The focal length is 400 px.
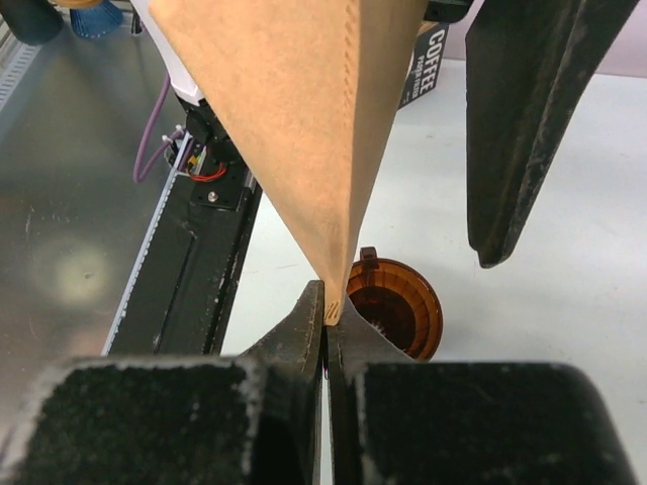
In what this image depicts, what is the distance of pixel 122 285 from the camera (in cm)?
52.9

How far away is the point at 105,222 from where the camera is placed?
1.869 ft

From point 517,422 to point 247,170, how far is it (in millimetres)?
588

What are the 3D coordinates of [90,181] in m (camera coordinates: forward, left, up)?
(0.601, 0.364, 0.097)

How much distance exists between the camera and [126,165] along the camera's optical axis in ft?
2.005

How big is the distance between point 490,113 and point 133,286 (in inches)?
20.95

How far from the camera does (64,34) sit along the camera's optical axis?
0.737 metres

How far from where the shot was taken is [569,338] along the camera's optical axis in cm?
48.1

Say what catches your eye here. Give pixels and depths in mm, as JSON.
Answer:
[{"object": "coffee box", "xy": [427, 63], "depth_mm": 585}]

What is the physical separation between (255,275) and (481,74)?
460 millimetres

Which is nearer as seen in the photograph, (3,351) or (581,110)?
(3,351)

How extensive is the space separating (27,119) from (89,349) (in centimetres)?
42.8

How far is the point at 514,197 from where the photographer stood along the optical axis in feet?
0.301

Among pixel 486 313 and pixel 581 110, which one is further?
pixel 581 110

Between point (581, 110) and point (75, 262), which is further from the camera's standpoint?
point (581, 110)

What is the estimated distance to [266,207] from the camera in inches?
22.56

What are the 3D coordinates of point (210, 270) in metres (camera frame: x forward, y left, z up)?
(0.532, 0.158, -0.034)

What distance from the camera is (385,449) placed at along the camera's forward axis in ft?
0.098
